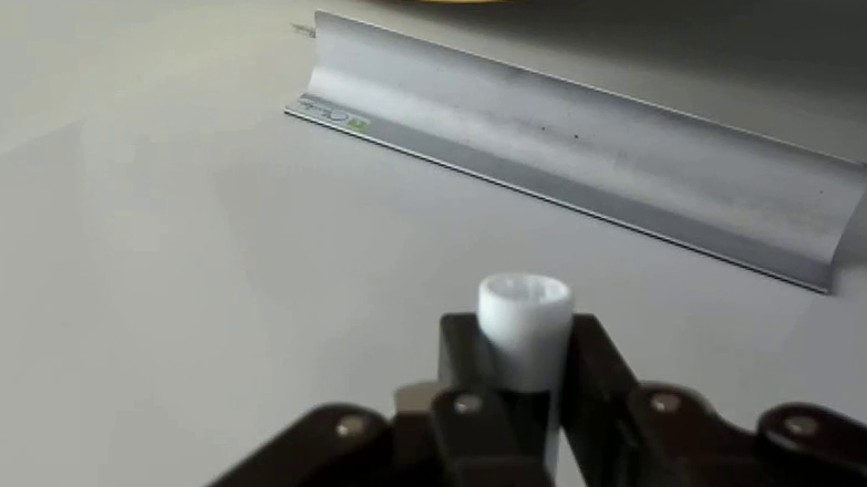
Planning a pinch grasp on the long silvery-white strip: how wide is it?
(1) 6cm
(2) 3cm
(1) 6cm

Longest visible extent of the long silvery-white strip?
(1) 17cm
(2) 56cm
(3) 31cm
(4) 101cm
(3) 31cm

